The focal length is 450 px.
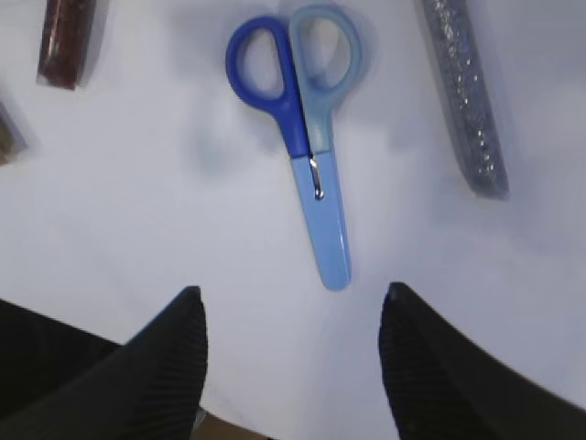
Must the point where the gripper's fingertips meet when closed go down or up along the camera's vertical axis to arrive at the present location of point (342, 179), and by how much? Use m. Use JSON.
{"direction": "up", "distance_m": 0.036}

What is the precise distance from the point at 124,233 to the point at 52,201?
35mm

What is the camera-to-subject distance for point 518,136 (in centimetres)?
18.7

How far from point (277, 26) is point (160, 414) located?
0.139 metres

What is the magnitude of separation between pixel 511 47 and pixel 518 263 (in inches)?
3.81

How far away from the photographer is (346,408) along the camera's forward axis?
25.0 centimetres

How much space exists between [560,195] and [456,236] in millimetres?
46

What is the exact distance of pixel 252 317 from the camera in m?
0.231

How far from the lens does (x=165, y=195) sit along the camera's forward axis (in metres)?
0.207

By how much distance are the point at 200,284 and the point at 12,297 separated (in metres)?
0.099

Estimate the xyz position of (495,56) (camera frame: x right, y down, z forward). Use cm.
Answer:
(7.8, -5.7, 17.6)

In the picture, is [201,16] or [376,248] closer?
[201,16]

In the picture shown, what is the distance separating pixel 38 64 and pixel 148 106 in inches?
1.69

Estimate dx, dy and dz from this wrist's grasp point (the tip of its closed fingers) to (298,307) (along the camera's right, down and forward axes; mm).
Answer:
(3, 28, 106)

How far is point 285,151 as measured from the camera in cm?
19.6

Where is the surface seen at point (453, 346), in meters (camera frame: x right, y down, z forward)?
(0.030, 0.027, 0.086)

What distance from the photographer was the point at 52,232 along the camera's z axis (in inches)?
8.55

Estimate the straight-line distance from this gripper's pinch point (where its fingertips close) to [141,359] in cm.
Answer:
4.8

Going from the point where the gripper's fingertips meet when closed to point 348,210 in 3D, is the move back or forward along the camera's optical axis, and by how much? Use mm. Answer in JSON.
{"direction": "forward", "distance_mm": 83}

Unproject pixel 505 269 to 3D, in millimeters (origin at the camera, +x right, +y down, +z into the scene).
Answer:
(98, 31, 211)

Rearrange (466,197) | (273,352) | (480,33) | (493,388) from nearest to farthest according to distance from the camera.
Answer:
1. (493,388)
2. (480,33)
3. (466,197)
4. (273,352)

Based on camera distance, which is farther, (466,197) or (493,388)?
(466,197)

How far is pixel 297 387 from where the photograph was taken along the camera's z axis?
24.6 cm

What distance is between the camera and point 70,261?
0.223m

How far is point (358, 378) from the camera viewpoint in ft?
0.792

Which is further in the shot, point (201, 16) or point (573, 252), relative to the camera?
point (573, 252)

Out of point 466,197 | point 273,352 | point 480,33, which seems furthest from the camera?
point 273,352
